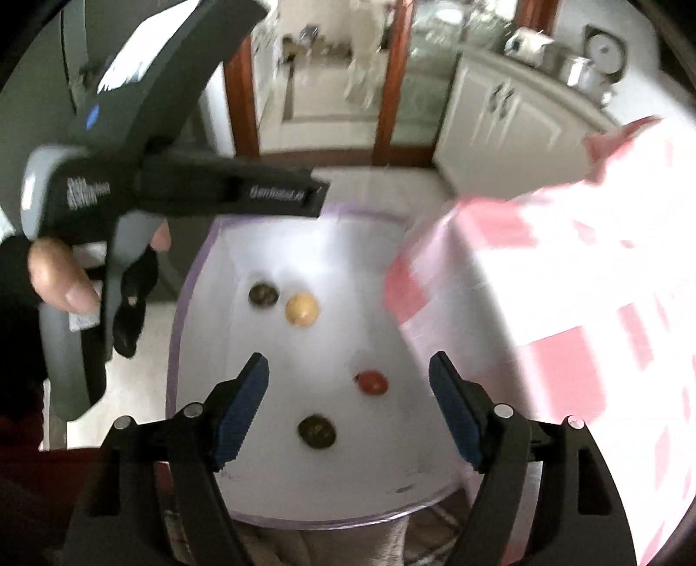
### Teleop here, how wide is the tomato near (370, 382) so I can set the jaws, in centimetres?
Probably around 3.2 cm.

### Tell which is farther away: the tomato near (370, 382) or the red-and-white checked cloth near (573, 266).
Probably the tomato.

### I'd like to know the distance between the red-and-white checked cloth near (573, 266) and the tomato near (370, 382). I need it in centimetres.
24.6 cm or so.

